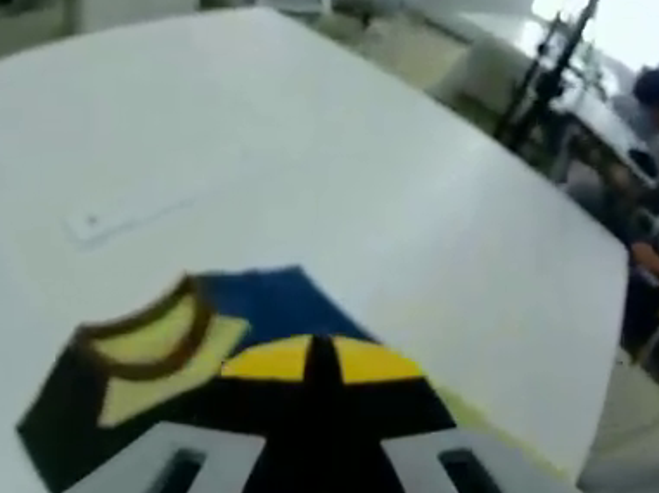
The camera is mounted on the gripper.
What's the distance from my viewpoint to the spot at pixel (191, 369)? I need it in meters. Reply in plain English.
Maybe 0.291 m.
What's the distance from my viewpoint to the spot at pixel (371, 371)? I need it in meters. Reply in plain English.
Maybe 0.092 m.
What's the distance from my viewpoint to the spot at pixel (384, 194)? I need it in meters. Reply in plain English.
Maybe 0.505 m.
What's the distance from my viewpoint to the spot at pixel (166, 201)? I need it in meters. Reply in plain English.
Maybe 0.399 m.
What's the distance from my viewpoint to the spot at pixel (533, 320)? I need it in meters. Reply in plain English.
Maybe 0.422 m.
